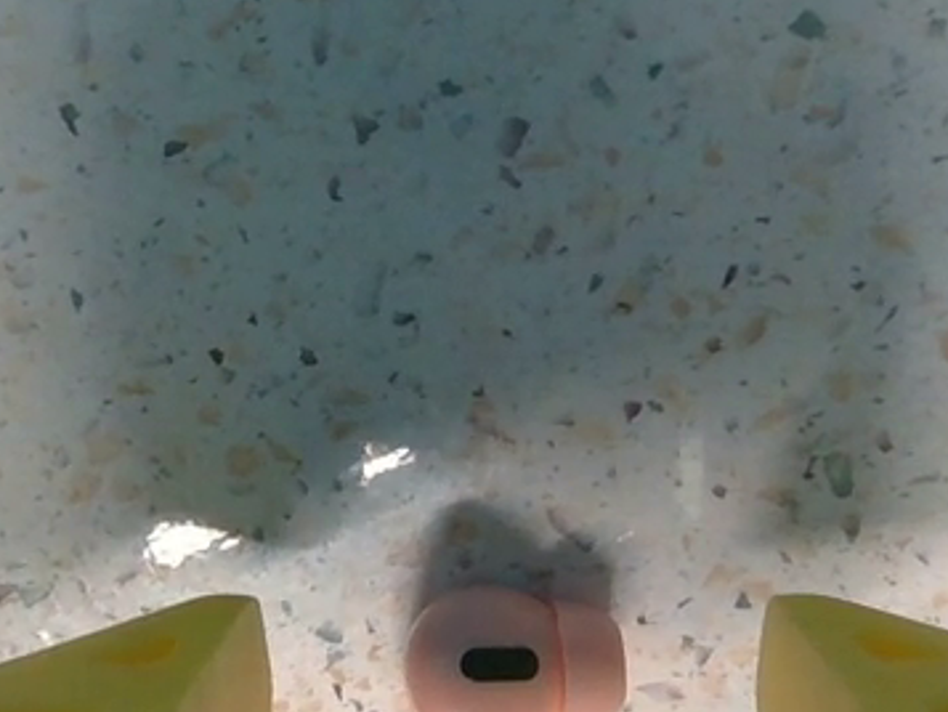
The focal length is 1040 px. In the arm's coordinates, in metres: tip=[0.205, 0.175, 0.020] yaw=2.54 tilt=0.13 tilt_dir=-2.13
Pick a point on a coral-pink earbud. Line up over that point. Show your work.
Coral-pink earbud: at (508, 665)
Where the gripper would land: (513, 628)
Offset right in the image ≈ 0.000 m
Offset up in the image ≈ -0.004 m
Image right, in the arm's axes = (cos(yaw), sin(yaw)) = (cos(2.54), sin(2.54)) = (-0.824, 0.566)
Image up, in the arm's axes = (-sin(yaw), cos(yaw)) = (-0.566, -0.824)
Move = offset right · image right + offset up · image up = 0.000 · (-0.824, 0.566) + (-0.004) · (-0.566, -0.824) = (0.002, 0.003) m
Target = tip + move = (0.205, 0.175) + (0.002, 0.003) = (0.207, 0.178) m
Length of the move = √(0.002² + 0.003²) = 0.004 m
Lined up already (within 0.02 m)? 0.004 < 0.02, so yes
